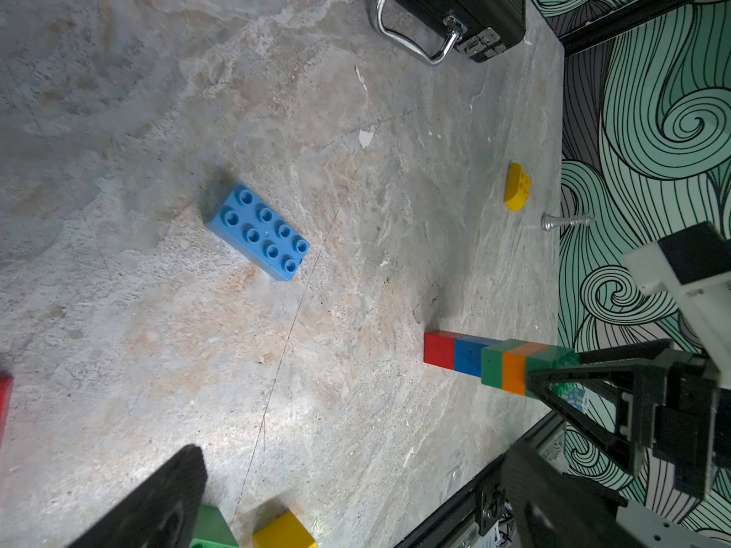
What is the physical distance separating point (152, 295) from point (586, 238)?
2.642ft

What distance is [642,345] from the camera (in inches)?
10.23

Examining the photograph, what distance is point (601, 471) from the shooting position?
67.8cm

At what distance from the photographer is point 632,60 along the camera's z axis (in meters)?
0.635

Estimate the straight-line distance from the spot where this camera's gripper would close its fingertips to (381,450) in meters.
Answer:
0.249

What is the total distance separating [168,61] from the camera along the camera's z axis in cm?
18.3

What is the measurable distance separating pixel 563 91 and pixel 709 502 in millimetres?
802

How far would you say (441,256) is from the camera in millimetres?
377

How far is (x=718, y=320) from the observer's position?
191 mm

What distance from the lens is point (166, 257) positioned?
183mm

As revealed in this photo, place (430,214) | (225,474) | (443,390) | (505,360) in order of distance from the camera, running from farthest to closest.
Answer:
(443,390)
(430,214)
(505,360)
(225,474)

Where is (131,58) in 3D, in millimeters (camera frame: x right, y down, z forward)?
(-132, -114, 171)

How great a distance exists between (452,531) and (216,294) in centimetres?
42.5

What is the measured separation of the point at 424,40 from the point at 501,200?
0.792 ft

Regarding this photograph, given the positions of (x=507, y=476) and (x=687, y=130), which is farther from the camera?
(x=687, y=130)

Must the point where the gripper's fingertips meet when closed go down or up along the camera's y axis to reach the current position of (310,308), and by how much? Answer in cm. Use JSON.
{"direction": "up", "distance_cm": 2.5}

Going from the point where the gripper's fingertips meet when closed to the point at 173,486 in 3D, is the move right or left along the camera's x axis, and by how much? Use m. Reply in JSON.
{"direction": "left", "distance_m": 0.046}

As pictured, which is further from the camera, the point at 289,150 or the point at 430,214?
the point at 430,214

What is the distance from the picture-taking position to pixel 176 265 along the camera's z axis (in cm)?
18.6

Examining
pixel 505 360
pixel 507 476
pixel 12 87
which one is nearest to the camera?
pixel 507 476

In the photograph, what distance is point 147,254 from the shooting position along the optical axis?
0.177m

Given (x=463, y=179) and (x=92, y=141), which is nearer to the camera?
(x=92, y=141)

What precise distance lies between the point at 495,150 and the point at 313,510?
480mm

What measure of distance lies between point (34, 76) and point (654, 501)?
1.012 m

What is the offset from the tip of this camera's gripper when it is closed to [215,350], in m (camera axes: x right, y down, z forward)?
(-0.098, -0.004, 0.109)

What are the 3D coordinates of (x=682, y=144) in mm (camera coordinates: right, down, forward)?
(580, -222, 590)

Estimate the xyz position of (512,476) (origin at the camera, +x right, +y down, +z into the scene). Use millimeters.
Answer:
(42, 55, 89)
